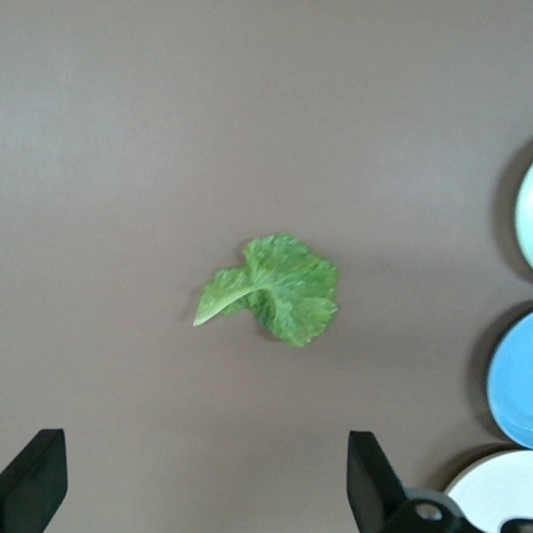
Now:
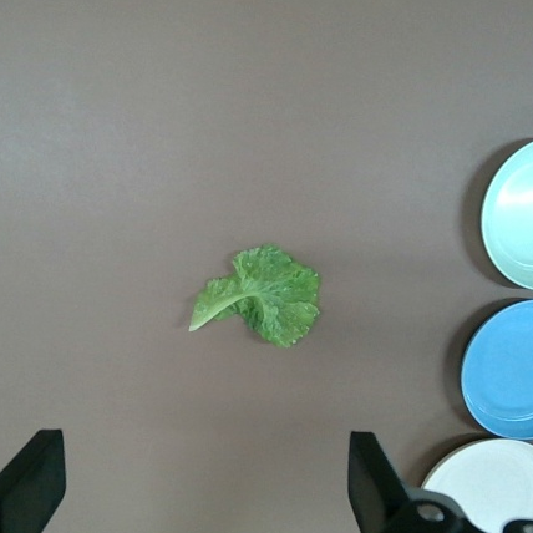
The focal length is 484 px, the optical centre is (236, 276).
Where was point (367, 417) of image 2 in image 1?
[384, 423]
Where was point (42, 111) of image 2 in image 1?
[37, 78]
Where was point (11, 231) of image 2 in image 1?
[0, 211]
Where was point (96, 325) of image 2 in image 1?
[92, 317]
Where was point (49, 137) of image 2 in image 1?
[44, 108]
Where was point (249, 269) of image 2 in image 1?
[261, 259]
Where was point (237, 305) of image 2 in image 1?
[247, 299]
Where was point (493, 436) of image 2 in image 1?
[519, 447]
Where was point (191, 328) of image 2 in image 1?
[195, 322]
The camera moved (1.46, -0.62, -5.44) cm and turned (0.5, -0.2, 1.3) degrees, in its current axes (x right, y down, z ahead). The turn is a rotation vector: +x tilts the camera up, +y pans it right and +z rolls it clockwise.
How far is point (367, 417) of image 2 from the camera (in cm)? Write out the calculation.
In image 1: (384, 423)
Lens distortion: small
Corrected for the turn = (384, 423) rotated by (-0.5, 0.2, -1.3) degrees = (390, 424)
Parallax in x = 390 - 367 = 23 px
Pixels from centre = 390 - 236 = 154 px
Depth = (focal length · move right - pixels from centre · move ahead) / parallax = (484 · 1.46 - 154 · (-5.44)) / 23 = (706.64 - (-837.76)) / 23 = 1544.4 / 23 = 67.1 cm
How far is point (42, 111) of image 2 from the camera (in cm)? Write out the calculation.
In image 1: (37, 78)
Lens distortion: small
Corrected for the turn = (37, 78) rotated by (-0.5, 0.2, -1.3) degrees = (35, 88)
Parallax in y = 88 - 111 = -23 px
Pixels from centre = 88 - 276 = -188 px
Depth = (focal length · move down - pixels from centre · move ahead) / parallax = (484 · (-0.62) - (-188) · (-5.44)) / (-23) = (-300.08 - 1022.72) / (-23) = -1322.8 / (-23) = 57.5 cm
